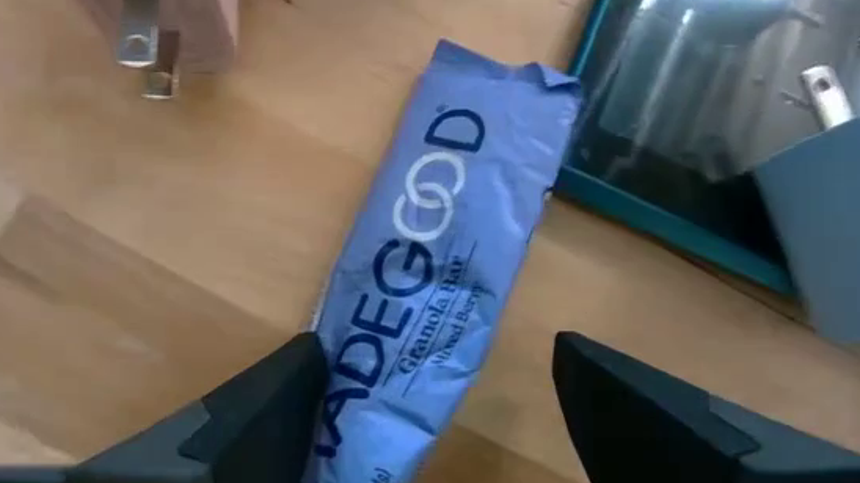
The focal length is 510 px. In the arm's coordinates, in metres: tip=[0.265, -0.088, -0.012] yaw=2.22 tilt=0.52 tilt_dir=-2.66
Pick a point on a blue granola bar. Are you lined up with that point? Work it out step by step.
Blue granola bar: pixel (424, 268)
Going straight down, the gripper lands at: (441, 356)
Error right in the picture ~ -0.005 m
Error up in the picture ~ 0.016 m
Picture right, in the arm's axes = (cos(yaw), sin(yaw)) = (cos(2.22), sin(2.22)) = (-0.605, 0.797)
Picture up, in the arm's axes = (-sin(yaw), cos(yaw)) = (-0.797, -0.605)
Move = error right * picture right + error up * picture up = -0.005 * (-0.605, 0.797) + 0.016 * (-0.797, -0.605) = (-0.010, -0.014) m
Target = tip + move = (0.265, -0.088) + (-0.010, -0.014) = (0.255, -0.102) m
Length of the move = sqrt((-0.010)**2 + (-0.014)**2) = 0.017 m
Lined up (within 0.02 m)? 0.017 < 0.02, so yes
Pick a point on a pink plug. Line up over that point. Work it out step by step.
Pink plug: pixel (181, 24)
Going straight down, the gripper lands at: (441, 356)
Error right in the picture ~ -0.055 m
Error up in the picture ~ 0.066 m
Picture right, in the arm's axes = (cos(yaw), sin(yaw)) = (cos(2.22), sin(2.22)) = (-0.605, 0.797)
Picture up, in the arm's axes = (-sin(yaw), cos(yaw)) = (-0.797, -0.605)
Move = error right * picture right + error up * picture up = -0.055 * (-0.605, 0.797) + 0.066 * (-0.797, -0.605) = (-0.019, -0.084) m
Target = tip + move = (0.265, -0.088) + (-0.019, -0.084) = (0.246, -0.172) m
Length of the move = sqrt((-0.019)**2 + (-0.084)**2) = 0.086 m
Lined up to begin with (within 0.02 m)? 0.086 >= 0.02, so no
